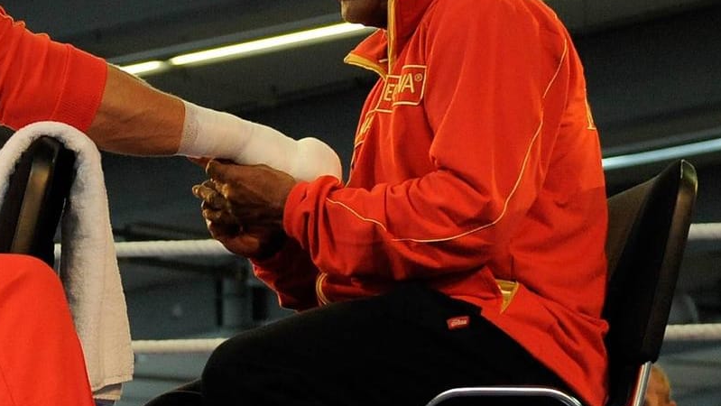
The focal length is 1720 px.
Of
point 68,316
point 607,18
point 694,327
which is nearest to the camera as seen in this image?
point 68,316

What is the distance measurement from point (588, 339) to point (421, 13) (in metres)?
0.44

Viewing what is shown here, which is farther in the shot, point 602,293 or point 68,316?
point 602,293

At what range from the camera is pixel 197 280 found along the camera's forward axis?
1415cm

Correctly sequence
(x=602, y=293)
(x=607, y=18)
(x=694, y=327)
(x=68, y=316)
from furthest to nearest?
(x=607, y=18)
(x=694, y=327)
(x=602, y=293)
(x=68, y=316)

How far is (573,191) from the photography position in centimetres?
192

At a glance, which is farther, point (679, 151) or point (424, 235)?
point (679, 151)

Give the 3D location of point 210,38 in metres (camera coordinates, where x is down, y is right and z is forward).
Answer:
(-0.78, -0.71, 8.16)

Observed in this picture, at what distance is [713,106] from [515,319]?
682cm

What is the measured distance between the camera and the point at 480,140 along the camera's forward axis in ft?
5.85

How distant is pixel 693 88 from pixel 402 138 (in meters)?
6.78

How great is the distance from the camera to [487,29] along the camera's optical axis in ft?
6.08

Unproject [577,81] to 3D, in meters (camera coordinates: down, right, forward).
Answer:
(-0.14, 0.25, 1.99)

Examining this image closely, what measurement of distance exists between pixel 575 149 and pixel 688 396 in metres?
18.6

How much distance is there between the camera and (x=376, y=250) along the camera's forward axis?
179 centimetres

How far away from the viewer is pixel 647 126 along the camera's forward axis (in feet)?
29.9

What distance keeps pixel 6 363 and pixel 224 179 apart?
481 mm

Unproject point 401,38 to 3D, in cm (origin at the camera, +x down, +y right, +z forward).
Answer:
(-19, 5, 204)

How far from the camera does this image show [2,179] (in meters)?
1.71

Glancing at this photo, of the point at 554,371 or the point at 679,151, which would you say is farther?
the point at 679,151

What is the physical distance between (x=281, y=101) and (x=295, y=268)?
7948 millimetres

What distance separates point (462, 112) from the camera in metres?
1.81

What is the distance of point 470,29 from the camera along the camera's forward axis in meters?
1.86
